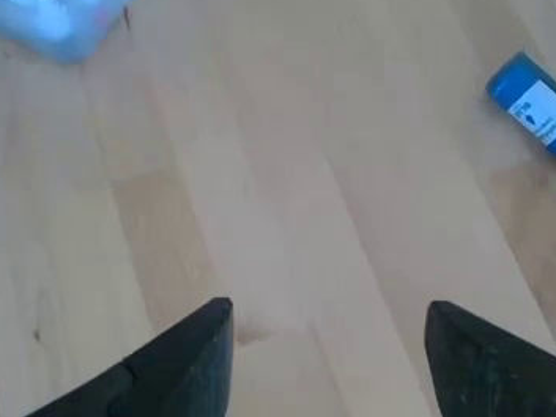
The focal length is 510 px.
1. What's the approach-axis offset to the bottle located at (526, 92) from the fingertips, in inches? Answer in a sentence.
Projected onto the approach axis, the distance from the fingertips to the bottle located at (526, 92) comes to 10in.
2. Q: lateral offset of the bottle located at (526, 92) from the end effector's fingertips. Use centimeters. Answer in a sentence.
The lateral shift required before the jaws line up with the bottle located at (526, 92) is 15cm right.
